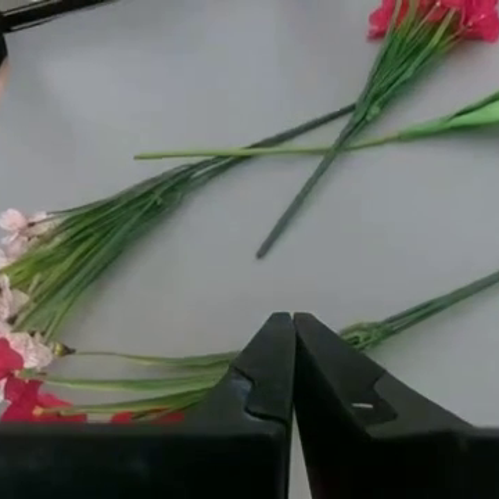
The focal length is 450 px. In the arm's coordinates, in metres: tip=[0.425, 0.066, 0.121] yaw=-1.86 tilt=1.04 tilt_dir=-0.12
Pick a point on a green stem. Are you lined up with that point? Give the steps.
Green stem: at (462, 293)
Spot straight below the gripper: (348, 450)
Error right in the picture ≈ 0.067 m
Error up in the picture ≈ 0.071 m
Picture right, in the arm's axes = (cos(yaw), sin(yaw)) = (cos(-1.86), sin(-1.86)) = (-0.285, -0.958)
Picture up, in the arm's axes = (-sin(yaw), cos(yaw)) = (0.958, -0.285)
Move = error right × picture right + error up × picture up = 0.067 × (-0.285, -0.958) + 0.071 × (0.958, -0.285) = (0.049, -0.084) m
New position = tip + move = (0.425, 0.066) + (0.049, -0.084) = (0.474, -0.018) m
Distance to move = √(0.049² + (-0.084)²) = 0.097 m
Lined up (within 0.02 m)? 0.097 ≥ 0.02, so no
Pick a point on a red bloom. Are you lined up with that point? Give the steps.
Red bloom: at (20, 404)
Spot straight below the gripper: (348, 450)
Error right in the picture ≈ -0.133 m
Error up in the picture ≈ 0.013 m
Picture right, in the arm's axes = (cos(yaw), sin(yaw)) = (cos(-1.86), sin(-1.86)) = (-0.285, -0.958)
Picture up, in the arm's axes = (-sin(yaw), cos(yaw)) = (0.958, -0.285)
Move = error right × picture right + error up × picture up = -0.133 × (-0.285, -0.958) + 0.013 × (0.958, -0.285) = (0.050, 0.124) m
New position = tip + move = (0.425, 0.066) + (0.050, 0.124) = (0.475, 0.190) m
Distance to move = √(0.050² + 0.124²) = 0.134 m
Lined up (within 0.02 m)? 0.134 ≥ 0.02, so no
